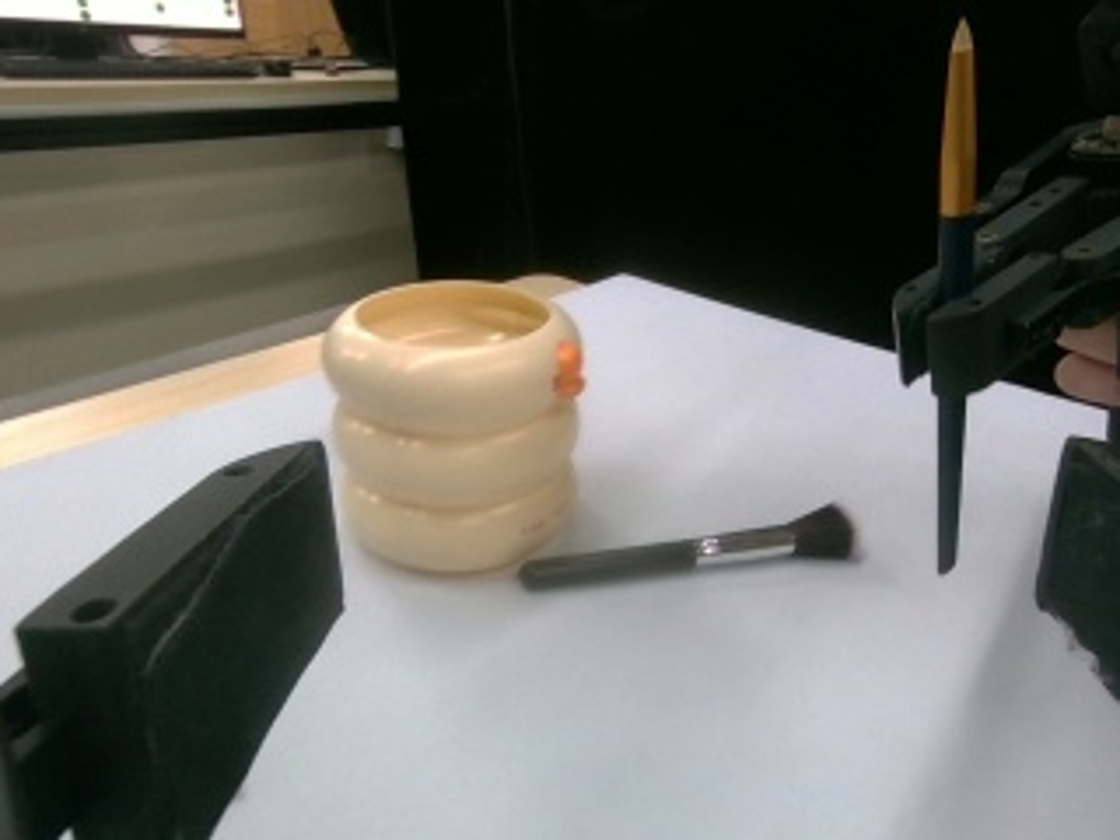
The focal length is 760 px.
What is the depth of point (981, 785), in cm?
23.8
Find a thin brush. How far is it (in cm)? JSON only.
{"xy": [817, 537], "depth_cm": 33.3}
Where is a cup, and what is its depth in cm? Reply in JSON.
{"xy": [453, 355], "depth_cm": 27.2}
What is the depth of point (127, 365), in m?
1.44
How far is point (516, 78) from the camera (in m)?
1.42
